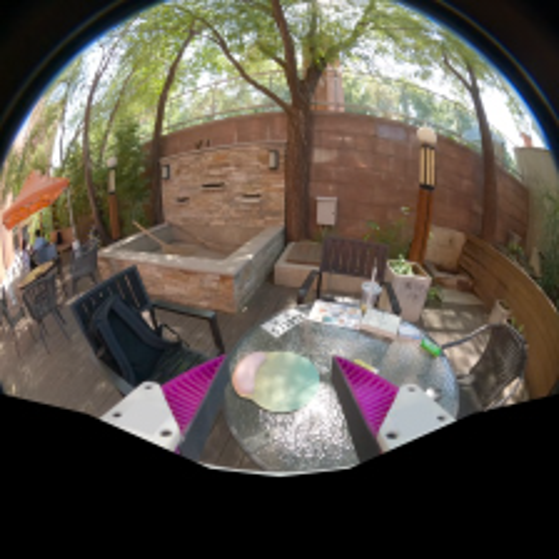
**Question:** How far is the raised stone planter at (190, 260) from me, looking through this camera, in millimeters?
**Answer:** 2156

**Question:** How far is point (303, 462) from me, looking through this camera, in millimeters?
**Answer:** 345

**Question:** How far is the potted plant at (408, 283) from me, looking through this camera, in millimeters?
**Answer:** 1769

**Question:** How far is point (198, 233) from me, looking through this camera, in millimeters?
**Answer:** 3929

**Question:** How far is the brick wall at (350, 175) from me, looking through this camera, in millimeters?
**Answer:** 3067

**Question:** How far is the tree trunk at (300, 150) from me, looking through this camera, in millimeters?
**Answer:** 2801

